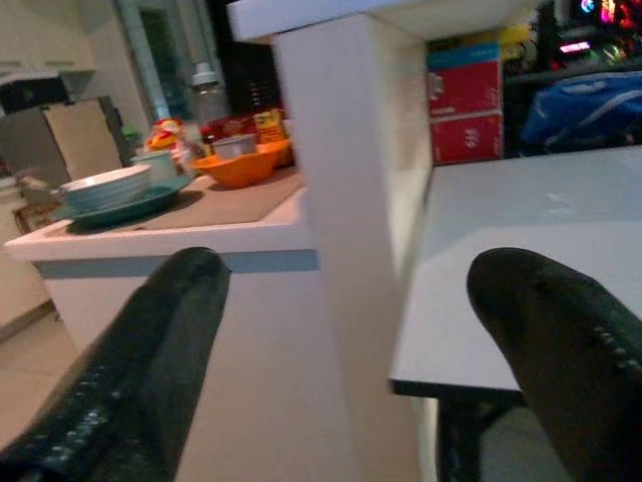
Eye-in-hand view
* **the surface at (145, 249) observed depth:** 51.1 cm.
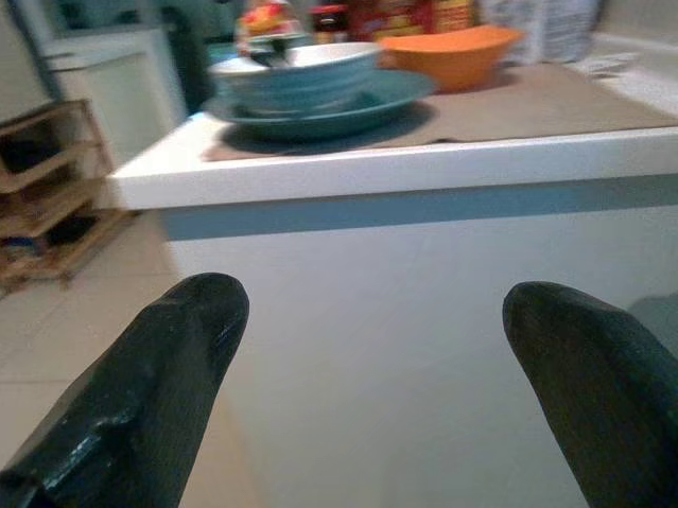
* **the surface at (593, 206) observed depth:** 33.1 cm.
